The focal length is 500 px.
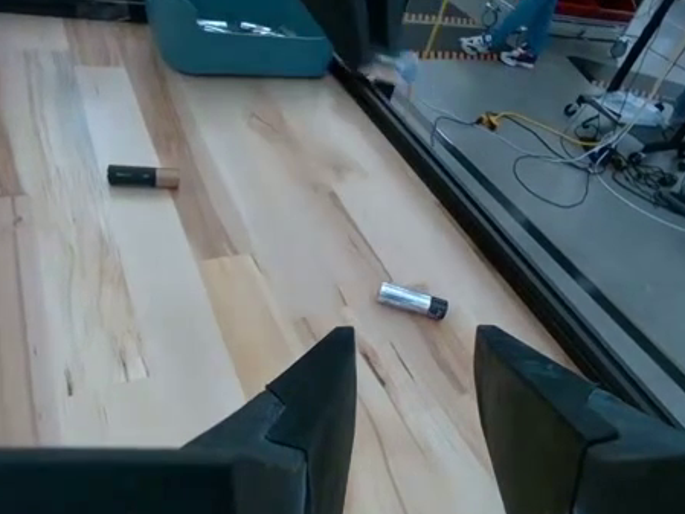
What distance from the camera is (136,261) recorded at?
32.2 cm

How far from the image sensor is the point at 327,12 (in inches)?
9.38

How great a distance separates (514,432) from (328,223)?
1.051ft

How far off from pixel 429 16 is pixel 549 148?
168.1cm

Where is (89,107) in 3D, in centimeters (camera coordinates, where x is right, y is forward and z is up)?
(-21.5, 42.8, 12.7)

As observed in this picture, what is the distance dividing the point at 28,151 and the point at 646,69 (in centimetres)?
360.8

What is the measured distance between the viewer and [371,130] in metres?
0.515

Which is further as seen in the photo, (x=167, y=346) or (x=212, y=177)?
(x=212, y=177)

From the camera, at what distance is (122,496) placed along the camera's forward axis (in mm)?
35

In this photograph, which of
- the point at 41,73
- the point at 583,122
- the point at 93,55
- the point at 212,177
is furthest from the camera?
the point at 583,122

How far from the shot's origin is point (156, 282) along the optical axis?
12.33 inches

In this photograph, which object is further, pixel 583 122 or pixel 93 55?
pixel 583 122

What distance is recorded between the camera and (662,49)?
9.653 feet

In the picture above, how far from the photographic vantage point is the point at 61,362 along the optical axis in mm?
262

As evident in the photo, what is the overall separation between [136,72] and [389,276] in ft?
1.081

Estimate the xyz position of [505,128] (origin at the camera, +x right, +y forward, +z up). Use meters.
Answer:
(0.890, 2.647, 0.696)

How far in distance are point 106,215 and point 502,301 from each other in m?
0.293

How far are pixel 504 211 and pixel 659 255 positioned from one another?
2.398 feet

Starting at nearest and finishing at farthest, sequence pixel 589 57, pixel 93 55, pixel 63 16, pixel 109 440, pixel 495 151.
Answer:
pixel 109 440 < pixel 93 55 < pixel 63 16 < pixel 495 151 < pixel 589 57

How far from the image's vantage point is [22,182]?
0.349 m

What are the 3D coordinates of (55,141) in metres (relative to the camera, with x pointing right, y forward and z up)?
(-0.220, 0.388, 0.089)

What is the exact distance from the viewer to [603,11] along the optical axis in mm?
3703

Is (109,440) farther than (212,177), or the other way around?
(212,177)
